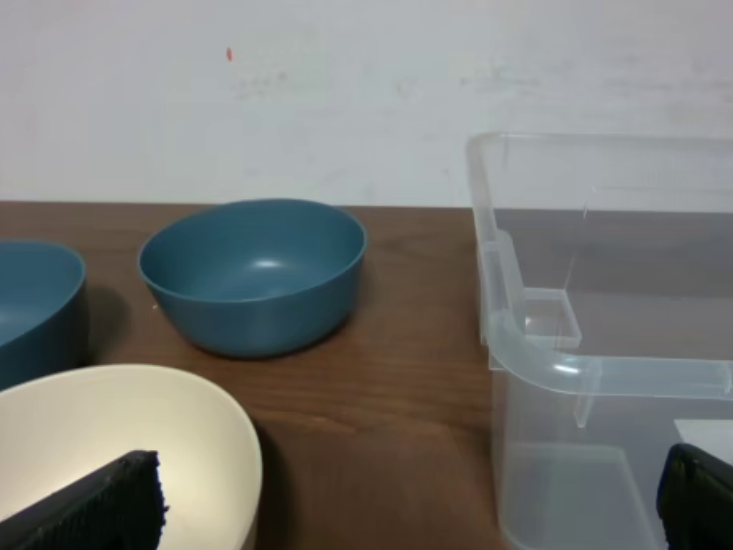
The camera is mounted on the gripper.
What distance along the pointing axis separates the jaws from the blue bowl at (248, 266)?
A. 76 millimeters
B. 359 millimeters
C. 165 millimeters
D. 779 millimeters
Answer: B
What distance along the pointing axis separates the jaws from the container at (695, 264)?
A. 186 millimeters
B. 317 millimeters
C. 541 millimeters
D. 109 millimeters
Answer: B
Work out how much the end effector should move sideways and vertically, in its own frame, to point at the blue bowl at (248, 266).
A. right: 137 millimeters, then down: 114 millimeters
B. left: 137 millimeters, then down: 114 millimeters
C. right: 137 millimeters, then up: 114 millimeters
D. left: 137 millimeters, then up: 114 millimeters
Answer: B
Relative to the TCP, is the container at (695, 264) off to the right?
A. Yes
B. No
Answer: A
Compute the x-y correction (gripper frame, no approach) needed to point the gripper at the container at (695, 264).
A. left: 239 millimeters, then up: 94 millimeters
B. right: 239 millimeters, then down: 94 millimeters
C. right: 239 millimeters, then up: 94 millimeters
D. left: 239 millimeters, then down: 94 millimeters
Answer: B
